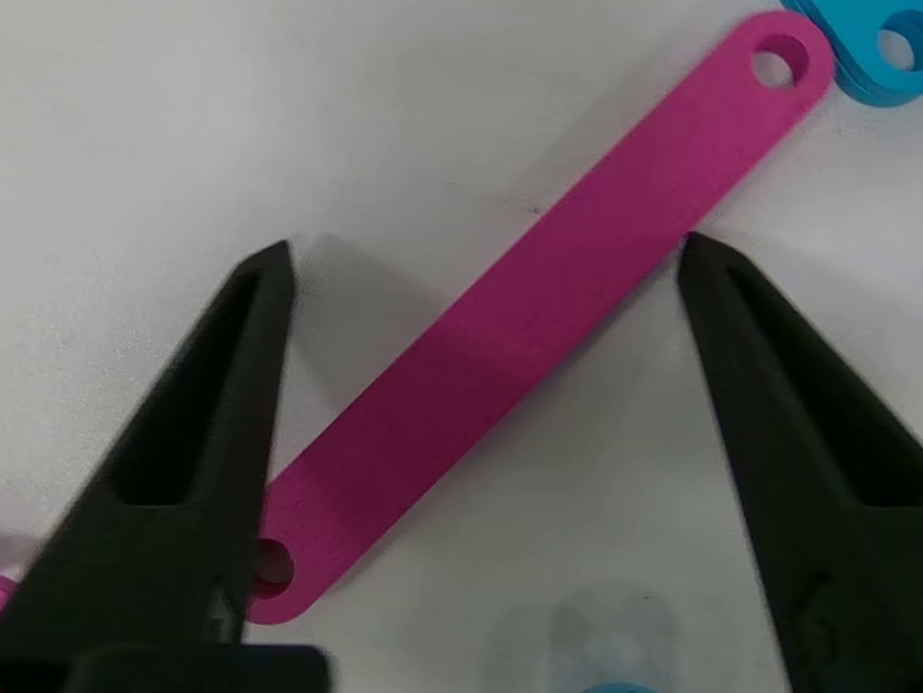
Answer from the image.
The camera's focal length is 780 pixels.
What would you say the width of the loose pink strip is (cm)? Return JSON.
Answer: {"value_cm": 1.8}
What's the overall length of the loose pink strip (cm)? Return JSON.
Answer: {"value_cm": 11.3}
